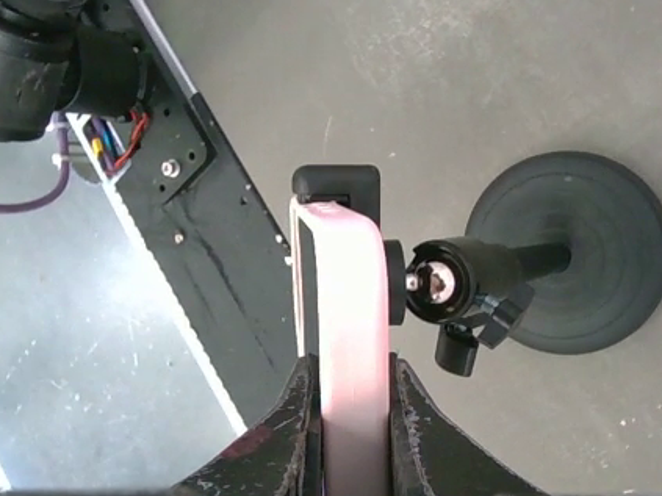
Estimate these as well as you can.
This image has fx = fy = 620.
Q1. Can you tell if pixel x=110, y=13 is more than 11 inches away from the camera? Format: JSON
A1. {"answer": true}

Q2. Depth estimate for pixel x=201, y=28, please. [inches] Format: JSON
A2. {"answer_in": 18.1}

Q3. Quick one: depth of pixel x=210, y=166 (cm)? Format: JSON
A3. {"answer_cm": 46.6}

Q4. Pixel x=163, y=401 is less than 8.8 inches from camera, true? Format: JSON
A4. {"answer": false}

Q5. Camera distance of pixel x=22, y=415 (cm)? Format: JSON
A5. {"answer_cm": 63.8}

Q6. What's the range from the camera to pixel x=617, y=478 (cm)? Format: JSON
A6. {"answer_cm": 33.1}

